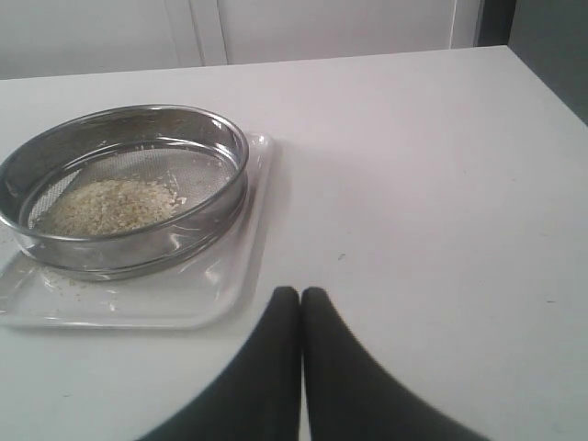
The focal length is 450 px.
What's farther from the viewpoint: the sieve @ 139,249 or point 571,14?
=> point 571,14
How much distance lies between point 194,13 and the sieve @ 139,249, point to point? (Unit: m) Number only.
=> 0.628
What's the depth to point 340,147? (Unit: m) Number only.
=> 0.472
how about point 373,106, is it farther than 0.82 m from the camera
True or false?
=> False
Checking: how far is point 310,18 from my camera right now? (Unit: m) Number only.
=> 0.838
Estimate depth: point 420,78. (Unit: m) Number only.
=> 0.592
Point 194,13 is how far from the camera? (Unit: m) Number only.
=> 0.826
